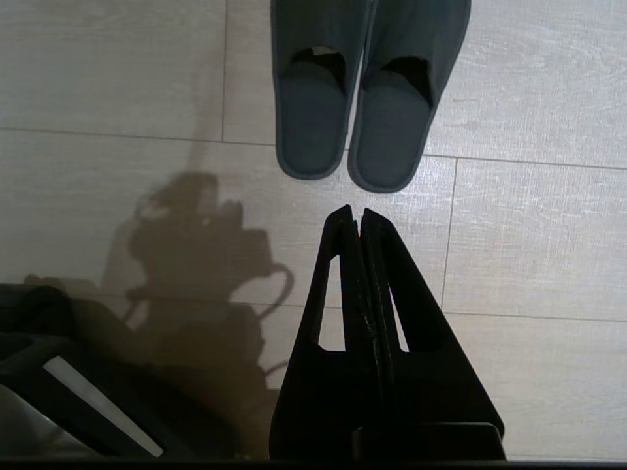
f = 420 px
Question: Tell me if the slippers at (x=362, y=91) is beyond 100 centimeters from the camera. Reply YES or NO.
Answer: NO.

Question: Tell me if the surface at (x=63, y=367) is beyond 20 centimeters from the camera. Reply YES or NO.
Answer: YES.

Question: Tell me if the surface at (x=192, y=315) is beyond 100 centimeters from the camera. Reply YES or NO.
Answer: NO.

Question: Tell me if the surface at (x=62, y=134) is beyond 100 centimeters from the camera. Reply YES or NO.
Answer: NO.

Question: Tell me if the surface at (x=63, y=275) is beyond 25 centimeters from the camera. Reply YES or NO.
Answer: YES.

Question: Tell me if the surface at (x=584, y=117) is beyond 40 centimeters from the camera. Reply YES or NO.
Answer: YES.

